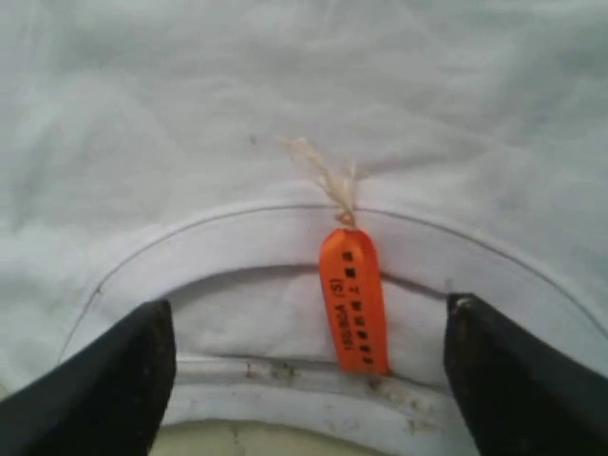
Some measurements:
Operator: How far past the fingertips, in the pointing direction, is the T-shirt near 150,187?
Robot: 5.1 cm
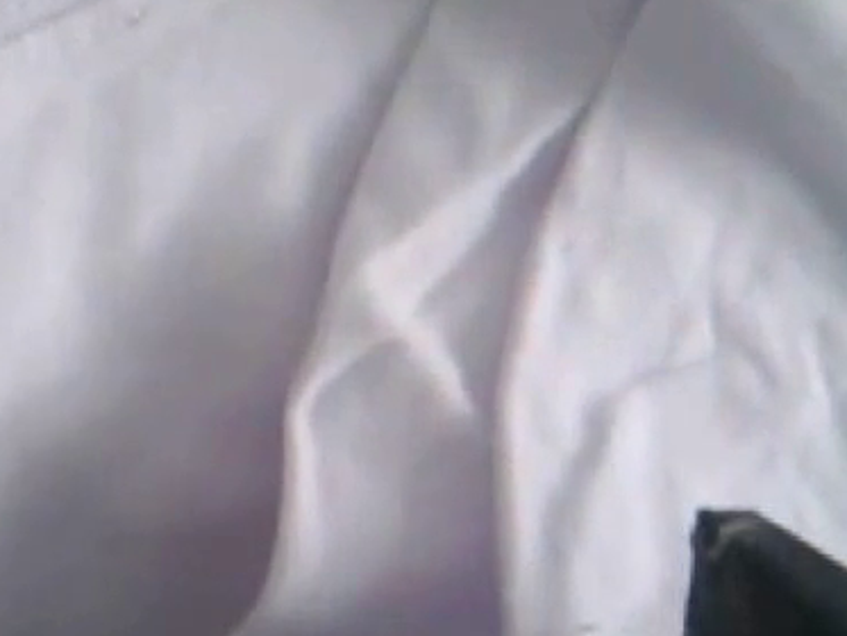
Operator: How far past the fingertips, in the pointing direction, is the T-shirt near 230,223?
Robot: 3.2 cm
